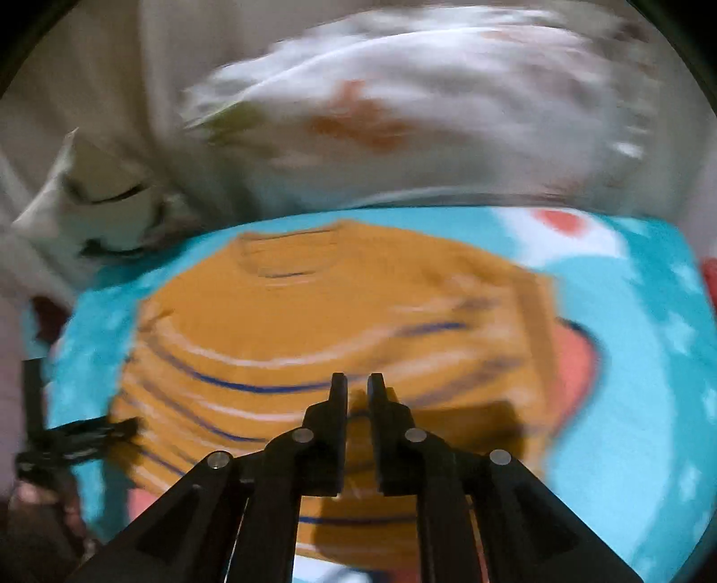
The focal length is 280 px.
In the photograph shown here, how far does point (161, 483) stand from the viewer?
0.143 meters

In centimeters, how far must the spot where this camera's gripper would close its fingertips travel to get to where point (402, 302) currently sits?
9.6

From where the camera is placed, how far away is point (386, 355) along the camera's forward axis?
0.185 metres

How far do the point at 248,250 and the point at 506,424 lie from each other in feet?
0.962

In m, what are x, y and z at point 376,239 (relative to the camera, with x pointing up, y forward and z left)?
(0.064, 0.250, -0.020)

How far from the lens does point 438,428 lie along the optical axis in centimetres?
15.5

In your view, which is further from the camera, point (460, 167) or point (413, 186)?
point (413, 186)

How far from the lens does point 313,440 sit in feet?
0.248

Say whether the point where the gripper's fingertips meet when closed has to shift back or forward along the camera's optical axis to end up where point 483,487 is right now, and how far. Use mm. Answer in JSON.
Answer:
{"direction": "back", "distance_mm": 70}

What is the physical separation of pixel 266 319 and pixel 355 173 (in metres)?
0.162

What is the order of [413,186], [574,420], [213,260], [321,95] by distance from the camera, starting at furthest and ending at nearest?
1. [213,260]
2. [413,186]
3. [321,95]
4. [574,420]

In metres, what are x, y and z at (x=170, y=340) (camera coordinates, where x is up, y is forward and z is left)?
(-0.031, 0.231, 0.184)

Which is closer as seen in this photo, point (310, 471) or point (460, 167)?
point (310, 471)

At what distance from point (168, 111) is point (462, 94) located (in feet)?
1.036

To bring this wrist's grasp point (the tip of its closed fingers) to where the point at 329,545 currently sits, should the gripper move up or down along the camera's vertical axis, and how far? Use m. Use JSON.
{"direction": "down", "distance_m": 0.104}

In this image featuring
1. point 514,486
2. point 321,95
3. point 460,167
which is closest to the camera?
point 514,486

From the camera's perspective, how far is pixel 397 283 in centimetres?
22.0

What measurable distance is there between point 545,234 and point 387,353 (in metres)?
0.203

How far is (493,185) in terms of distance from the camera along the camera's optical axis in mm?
233

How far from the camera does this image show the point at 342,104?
0.177 metres

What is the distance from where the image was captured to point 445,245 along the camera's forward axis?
0.728ft

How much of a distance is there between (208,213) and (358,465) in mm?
419

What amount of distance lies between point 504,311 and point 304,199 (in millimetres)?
242

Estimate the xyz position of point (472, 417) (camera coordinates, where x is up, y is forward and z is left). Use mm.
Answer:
(-69, 154, -75)

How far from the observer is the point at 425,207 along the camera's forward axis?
27.4 cm

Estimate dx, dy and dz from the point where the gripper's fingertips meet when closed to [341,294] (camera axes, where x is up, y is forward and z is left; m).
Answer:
(0.048, 0.096, 0.011)

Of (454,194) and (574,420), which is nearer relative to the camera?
(574,420)
